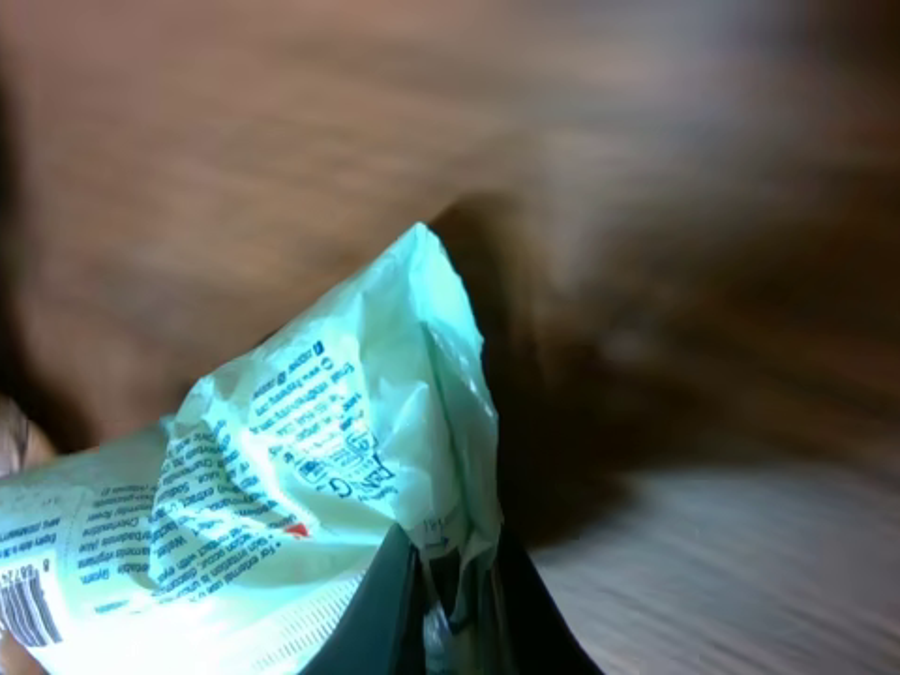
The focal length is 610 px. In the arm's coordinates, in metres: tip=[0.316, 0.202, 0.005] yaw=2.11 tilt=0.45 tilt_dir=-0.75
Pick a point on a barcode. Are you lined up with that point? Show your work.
Barcode: at (15, 599)
Where the gripper would land: (493, 484)
Error right in the picture: about -0.071 m
Error up in the picture: about -0.016 m
Picture right, in the arm's axes = (cos(yaw), sin(yaw)) = (cos(2.11), sin(2.11)) = (-0.513, 0.858)
Picture up, in the arm's axes = (-sin(yaw), cos(yaw)) = (-0.858, -0.513)
Move = error right * picture right + error up * picture up = -0.071 * (-0.513, 0.858) + (-0.016) * (-0.858, -0.513) = (0.050, -0.053) m
Target = tip + move = (0.316, 0.202) + (0.050, -0.053) = (0.366, 0.149) m
Length of the move = sqrt(0.050^2 + (-0.053)^2) = 0.073 m
Lined up (within 0.02 m)? 0.073 >= 0.02, so no
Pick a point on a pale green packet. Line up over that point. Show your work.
Pale green packet: at (165, 554)
Where the gripper would land: (493, 484)
Error right in the picture: about -0.044 m
Error up in the picture: about -0.003 m
Picture right, in the arm's axes = (cos(yaw), sin(yaw)) = (cos(2.11), sin(2.11)) = (-0.513, 0.858)
Picture up, in the arm's axes = (-sin(yaw), cos(yaw)) = (-0.858, -0.513)
Move = error right * picture right + error up * picture up = -0.044 * (-0.513, 0.858) + (-0.003) * (-0.858, -0.513) = (0.025, -0.036) m
Target = tip + move = (0.316, 0.202) + (0.025, -0.036) = (0.341, 0.166) m
Length of the move = sqrt(0.025^2 + (-0.036)^2) = 0.044 m
Lined up to begin with (within 0.02 m)? 0.044 >= 0.02, so no
